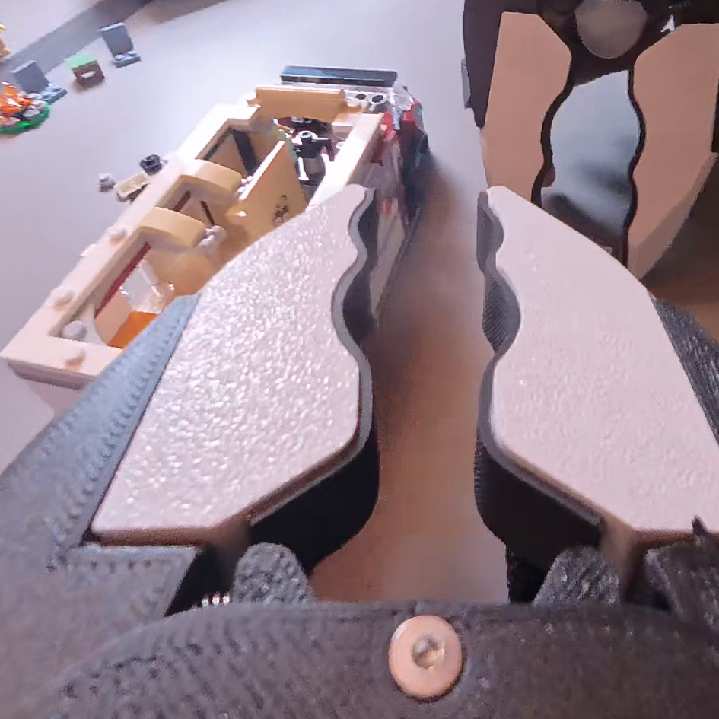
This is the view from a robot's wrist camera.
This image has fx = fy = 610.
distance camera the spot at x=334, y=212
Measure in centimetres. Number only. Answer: 11.3
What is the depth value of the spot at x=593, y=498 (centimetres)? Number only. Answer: 6.8
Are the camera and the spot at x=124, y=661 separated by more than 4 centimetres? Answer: Yes
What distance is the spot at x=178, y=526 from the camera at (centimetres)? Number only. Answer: 7.1
